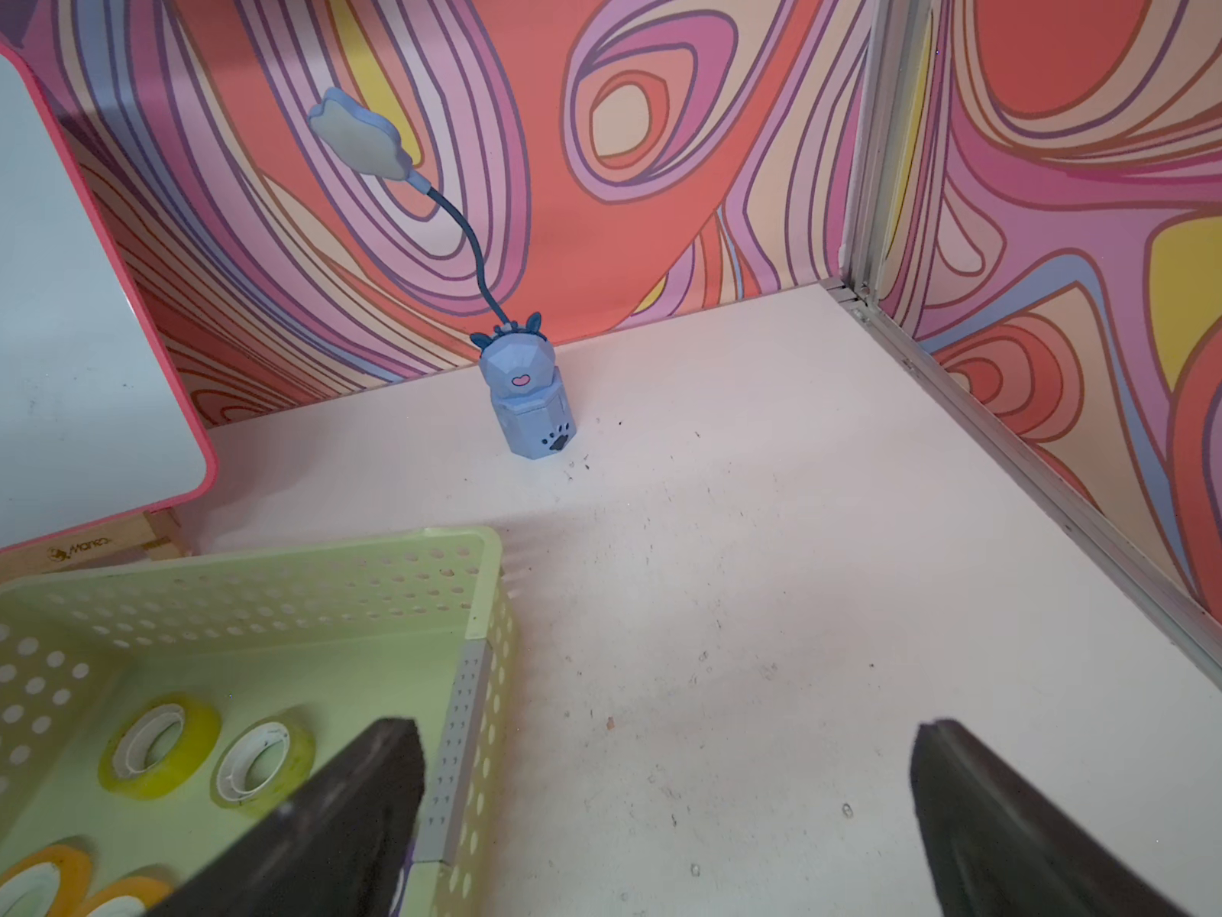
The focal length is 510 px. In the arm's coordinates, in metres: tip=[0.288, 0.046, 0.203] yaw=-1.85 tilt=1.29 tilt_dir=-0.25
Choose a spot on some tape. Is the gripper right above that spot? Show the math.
Tape: at (131, 778)
Spot straight below the gripper: below the image
Gap right in the image ≈ -0.322 m
Gap up in the image ≈ 0.056 m
Image right, in the arm's axes = (cos(yaw), sin(yaw)) = (cos(-1.85), sin(-1.85)) = (-0.276, -0.961)
Image up, in the arm's axes = (-sin(yaw), cos(yaw)) = (0.961, -0.276)
Move = gap right * image right + gap up * image up = -0.322 * (-0.276, -0.961) + 0.056 * (0.961, -0.276) = (0.143, 0.294) m
Target = tip + move = (0.288, 0.046) + (0.143, 0.294) = (0.431, 0.340) m
Distance to move = sqrt(0.143^2 + 0.294^2) = 0.327 m
Lined up (within 0.02 m)? 0.327 >= 0.02, so no
